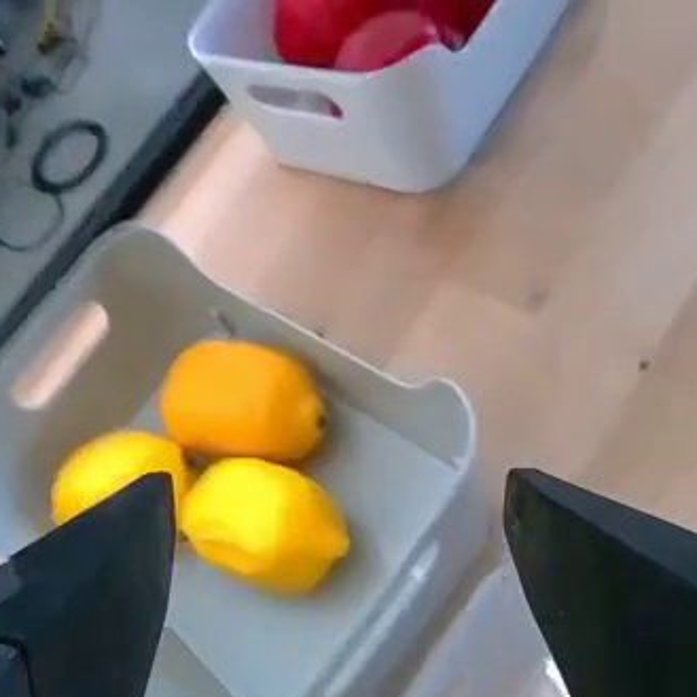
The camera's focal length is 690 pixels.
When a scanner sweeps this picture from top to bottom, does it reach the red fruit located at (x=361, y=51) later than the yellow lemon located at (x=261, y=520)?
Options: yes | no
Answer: no
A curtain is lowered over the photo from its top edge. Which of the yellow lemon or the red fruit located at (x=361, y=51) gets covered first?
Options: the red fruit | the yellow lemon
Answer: the red fruit
